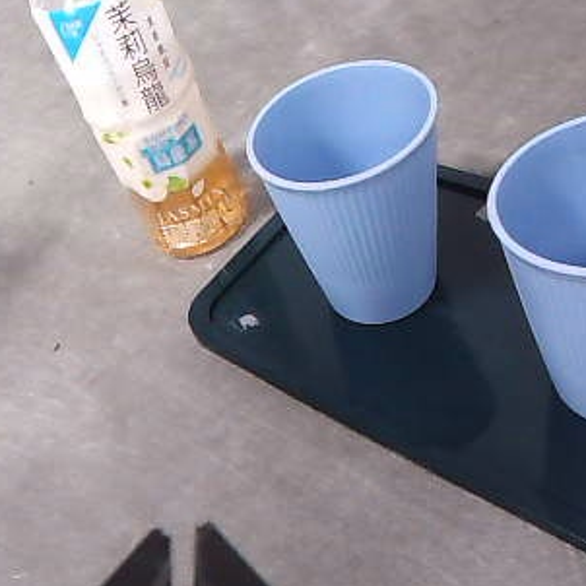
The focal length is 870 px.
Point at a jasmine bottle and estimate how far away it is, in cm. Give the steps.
Position in the image: (134, 78)
Opposite edges: (75, 94), (177, 43)
Span in pixels = sqrt((177 - 75)^2 + (94 - 43)^2) = 114 px
Physical span: about 5.7 cm
Distance = focal length * physical span / span in pixels = 870 * 5.7 / 114 = 43.5 cm
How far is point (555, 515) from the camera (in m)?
0.348
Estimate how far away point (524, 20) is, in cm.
55.2
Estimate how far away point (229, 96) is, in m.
0.617
